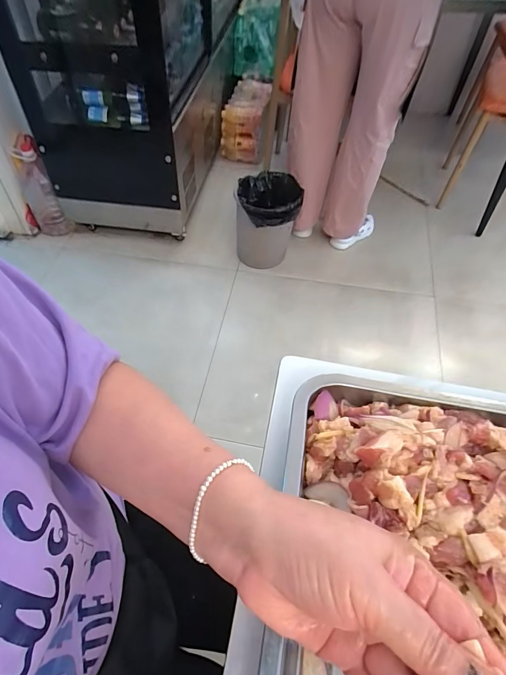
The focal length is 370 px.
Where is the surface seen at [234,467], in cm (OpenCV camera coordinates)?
(-1.2, 7.9, 20.6)

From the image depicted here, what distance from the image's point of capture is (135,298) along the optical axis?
5.008 feet

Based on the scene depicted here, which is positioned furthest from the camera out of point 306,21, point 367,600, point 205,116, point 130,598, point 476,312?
point 205,116

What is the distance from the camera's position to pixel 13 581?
15.0 centimetres

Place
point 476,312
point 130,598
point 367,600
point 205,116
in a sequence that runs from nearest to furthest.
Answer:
point 367,600
point 130,598
point 476,312
point 205,116

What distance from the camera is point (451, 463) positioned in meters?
0.279

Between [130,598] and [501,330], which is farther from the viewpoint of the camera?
[501,330]

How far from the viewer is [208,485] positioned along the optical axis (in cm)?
19.5

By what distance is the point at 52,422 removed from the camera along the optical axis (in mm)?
246

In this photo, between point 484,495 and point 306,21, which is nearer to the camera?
point 484,495

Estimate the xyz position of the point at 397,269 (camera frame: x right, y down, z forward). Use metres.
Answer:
(0.578, -0.239, 1.697)

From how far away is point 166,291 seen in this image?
157.9 cm

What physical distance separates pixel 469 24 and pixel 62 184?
2030mm

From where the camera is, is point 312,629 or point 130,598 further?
point 130,598

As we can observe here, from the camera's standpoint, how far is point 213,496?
0.191m

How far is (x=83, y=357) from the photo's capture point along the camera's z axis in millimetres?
268

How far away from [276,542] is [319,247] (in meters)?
1.775

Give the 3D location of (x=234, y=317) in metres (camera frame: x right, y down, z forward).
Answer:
(-0.087, -0.052, 1.497)

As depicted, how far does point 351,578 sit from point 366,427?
169 millimetres

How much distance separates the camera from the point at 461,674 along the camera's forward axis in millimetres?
131

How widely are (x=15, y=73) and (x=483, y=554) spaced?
1782 mm

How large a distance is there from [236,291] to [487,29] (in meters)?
1.839

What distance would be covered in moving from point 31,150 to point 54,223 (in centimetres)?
28.7
